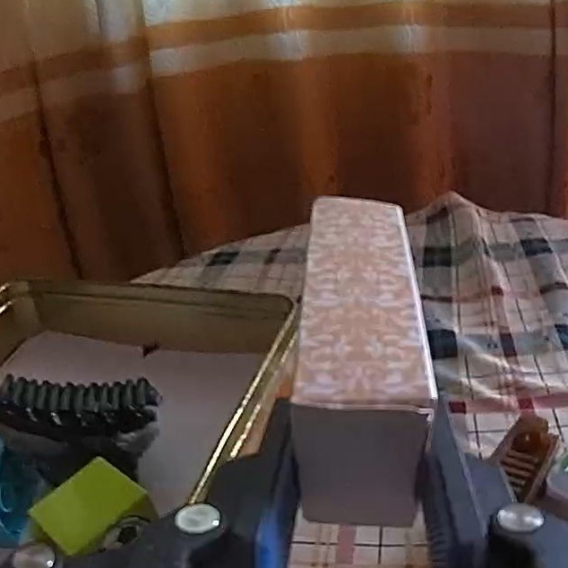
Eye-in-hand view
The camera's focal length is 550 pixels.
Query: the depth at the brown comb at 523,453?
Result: 21.4 cm
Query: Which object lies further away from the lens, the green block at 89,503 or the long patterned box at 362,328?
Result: The green block
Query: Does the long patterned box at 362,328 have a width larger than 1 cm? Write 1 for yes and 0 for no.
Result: 1
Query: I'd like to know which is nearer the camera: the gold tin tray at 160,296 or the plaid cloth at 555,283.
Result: The gold tin tray
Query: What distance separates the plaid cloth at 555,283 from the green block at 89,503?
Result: 30.4 cm
